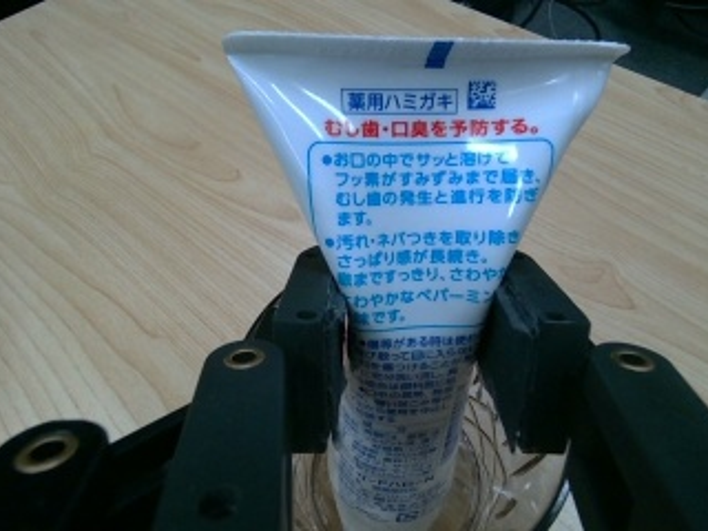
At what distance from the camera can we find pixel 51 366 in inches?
8.86

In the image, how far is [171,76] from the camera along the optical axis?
1.129 feet

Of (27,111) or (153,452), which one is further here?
(27,111)

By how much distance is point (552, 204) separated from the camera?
25.9cm

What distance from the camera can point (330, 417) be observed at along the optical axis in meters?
0.079

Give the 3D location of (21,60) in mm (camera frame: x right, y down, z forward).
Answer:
(-248, -153, 365)

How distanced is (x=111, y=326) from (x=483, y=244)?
209 millimetres

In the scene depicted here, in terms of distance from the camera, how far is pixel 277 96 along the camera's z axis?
0.077 meters

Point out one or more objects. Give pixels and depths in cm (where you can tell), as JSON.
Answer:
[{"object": "clear glass", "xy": [501, 487]}, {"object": "white toothpaste tube", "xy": [423, 167], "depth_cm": 7.8}]

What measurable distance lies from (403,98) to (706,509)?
0.064m

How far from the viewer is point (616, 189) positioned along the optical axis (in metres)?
0.263

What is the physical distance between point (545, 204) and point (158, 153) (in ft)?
0.760

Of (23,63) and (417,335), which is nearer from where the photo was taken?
(417,335)

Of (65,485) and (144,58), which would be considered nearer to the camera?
(65,485)

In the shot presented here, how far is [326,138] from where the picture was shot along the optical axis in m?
0.077

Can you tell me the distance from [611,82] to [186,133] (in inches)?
11.08

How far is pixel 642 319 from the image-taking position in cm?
21.8

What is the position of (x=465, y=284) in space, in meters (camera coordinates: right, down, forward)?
(0.020, 0.003, 0.084)
